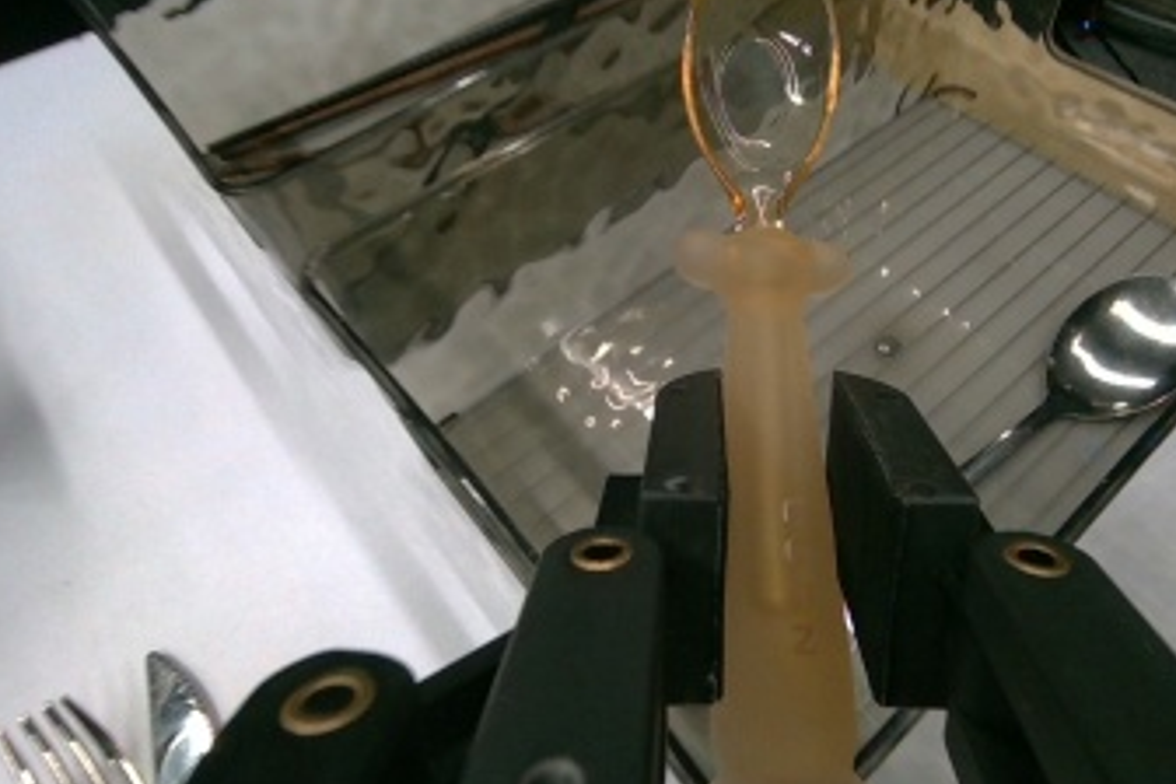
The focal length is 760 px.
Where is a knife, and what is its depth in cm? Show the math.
Pixel: (183, 715)
Edge pixels: (151, 725), (213, 721)
Apparent size = sqrt((213 - 151)^2 + (725 - 721)^2) = 62 px
True size ≈ 1.6 cm
Distance = focal length * true size / apparent size = 760 * 1.6 / 62 = 19.6 cm
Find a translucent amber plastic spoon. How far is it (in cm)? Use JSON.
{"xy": [789, 603], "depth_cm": 8.4}
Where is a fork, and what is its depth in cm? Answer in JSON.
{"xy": [64, 736], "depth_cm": 19.0}
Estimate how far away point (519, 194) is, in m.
0.203
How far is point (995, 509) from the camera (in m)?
0.209
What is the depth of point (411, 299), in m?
0.197
